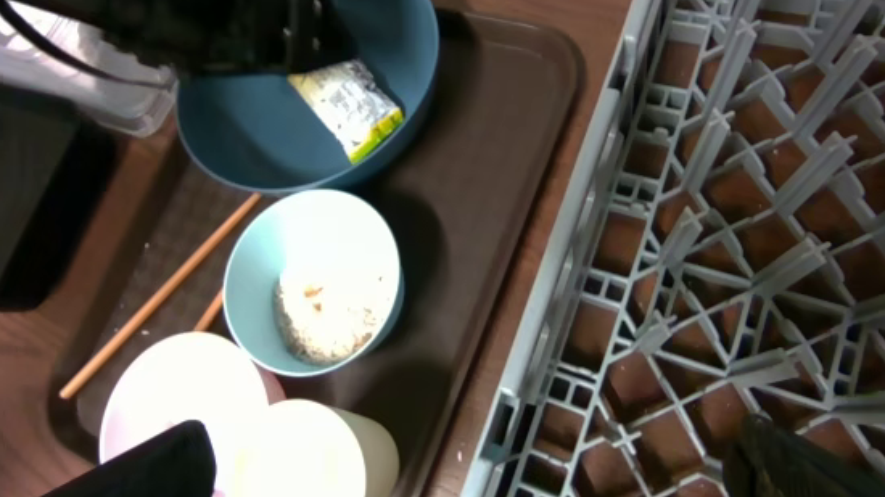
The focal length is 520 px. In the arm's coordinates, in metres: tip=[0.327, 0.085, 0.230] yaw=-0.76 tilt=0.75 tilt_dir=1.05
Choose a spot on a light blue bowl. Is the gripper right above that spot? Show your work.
Light blue bowl: at (322, 225)
Going straight down, the gripper lands at: (546, 442)
Gap right in the image ≈ -0.143 m
Gap up in the image ≈ 0.139 m
Image right, in the arm's axes = (cos(yaw), sin(yaw)) = (cos(-0.76), sin(-0.76)) = (0.725, -0.689)
Image up, in the arm's axes = (-sin(yaw), cos(yaw)) = (0.689, 0.725)
Move = gap right · image right + gap up · image up = -0.143 · (0.725, -0.689) + 0.139 · (0.689, 0.725) = (-0.008, 0.199) m
Goal = tip + move = (0.327, 0.085) + (-0.008, 0.199) = (0.319, 0.284) m
Length of the move = √((-0.008)² + 0.199²) = 0.199 m
Lined up (within 0.02 m)? 0.199 ≥ 0.02, so no
